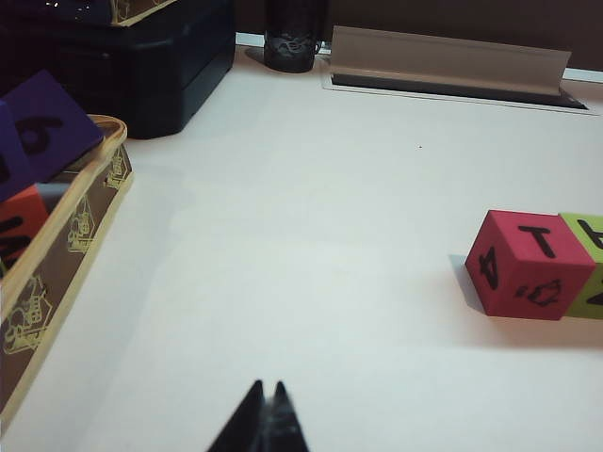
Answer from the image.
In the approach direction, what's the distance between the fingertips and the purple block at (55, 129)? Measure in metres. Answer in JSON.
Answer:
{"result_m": 0.201}
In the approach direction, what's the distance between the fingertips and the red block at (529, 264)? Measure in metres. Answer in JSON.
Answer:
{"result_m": 0.148}
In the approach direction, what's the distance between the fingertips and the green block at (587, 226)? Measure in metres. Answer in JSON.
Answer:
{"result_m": 0.189}
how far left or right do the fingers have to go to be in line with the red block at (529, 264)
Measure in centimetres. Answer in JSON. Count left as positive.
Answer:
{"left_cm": -13.7}
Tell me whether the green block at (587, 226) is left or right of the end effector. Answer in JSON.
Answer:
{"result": "right"}
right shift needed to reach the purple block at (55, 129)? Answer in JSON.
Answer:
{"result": false}
